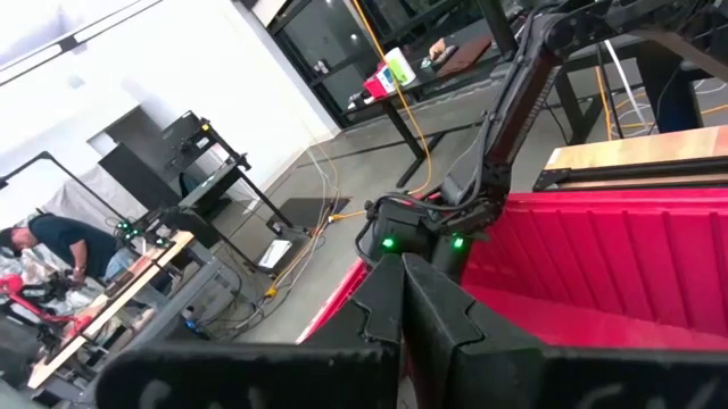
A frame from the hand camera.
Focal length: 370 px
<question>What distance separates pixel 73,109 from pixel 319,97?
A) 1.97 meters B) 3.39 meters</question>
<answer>B</answer>
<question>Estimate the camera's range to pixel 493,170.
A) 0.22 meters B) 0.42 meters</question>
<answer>B</answer>
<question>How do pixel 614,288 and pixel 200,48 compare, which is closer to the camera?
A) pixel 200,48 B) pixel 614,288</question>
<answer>B</answer>
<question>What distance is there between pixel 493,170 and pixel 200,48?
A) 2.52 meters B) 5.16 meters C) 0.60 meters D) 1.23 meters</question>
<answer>B</answer>
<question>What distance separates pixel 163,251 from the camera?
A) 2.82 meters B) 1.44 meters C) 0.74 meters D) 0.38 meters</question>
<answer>A</answer>
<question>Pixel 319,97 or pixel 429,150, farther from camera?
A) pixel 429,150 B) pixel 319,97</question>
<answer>B</answer>
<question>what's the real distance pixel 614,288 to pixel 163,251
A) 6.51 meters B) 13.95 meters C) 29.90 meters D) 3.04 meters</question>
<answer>D</answer>
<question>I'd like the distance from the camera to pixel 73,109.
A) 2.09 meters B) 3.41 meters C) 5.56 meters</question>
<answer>B</answer>
